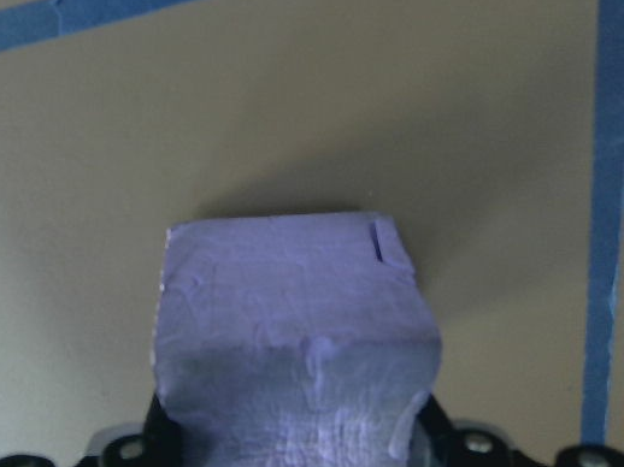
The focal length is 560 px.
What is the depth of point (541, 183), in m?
0.17
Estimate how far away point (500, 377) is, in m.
0.20
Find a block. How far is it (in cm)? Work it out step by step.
Pixel: (295, 352)
Edges: (154, 344), (440, 344)
Apparent span = 440 − 154 = 286 px
Physical span ≈ 6.2 cm
Distance from the camera = focal length × physical span ÷ apparent span = 560 × 6.2 ÷ 286 = 12.1 cm
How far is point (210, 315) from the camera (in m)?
0.13
